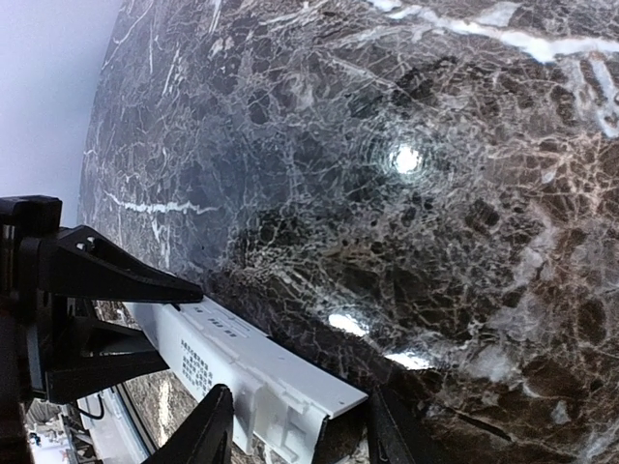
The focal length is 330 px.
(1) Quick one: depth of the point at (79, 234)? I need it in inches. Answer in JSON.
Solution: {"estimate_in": 6}
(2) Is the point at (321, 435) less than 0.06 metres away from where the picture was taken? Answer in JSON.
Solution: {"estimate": false}
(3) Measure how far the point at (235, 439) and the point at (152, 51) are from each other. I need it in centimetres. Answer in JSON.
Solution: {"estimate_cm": 32}
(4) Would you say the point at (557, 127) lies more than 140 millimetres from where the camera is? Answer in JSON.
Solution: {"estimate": false}
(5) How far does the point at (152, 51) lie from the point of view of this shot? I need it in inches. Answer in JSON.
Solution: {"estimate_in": 10}
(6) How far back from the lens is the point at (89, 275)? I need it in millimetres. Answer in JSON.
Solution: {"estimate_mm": 115}
